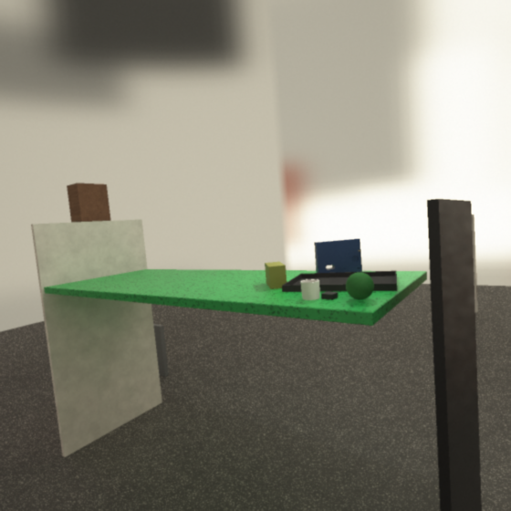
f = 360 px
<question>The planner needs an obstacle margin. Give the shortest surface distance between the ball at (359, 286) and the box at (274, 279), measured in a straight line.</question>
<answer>256 millimetres</answer>
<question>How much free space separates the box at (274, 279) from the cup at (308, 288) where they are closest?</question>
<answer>163 millimetres</answer>
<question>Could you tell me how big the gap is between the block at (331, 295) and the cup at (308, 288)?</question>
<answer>8 millimetres</answer>
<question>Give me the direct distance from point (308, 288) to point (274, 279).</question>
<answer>215 millimetres</answer>
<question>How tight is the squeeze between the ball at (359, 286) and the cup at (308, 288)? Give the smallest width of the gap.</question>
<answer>70 millimetres</answer>
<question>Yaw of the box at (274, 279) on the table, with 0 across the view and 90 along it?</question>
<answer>85°</answer>
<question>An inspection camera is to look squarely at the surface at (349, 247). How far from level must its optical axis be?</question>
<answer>0°</answer>
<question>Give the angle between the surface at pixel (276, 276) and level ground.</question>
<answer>90°</answer>
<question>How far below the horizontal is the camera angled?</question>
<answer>5°</answer>
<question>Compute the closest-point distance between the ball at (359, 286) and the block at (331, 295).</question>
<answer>30 millimetres</answer>
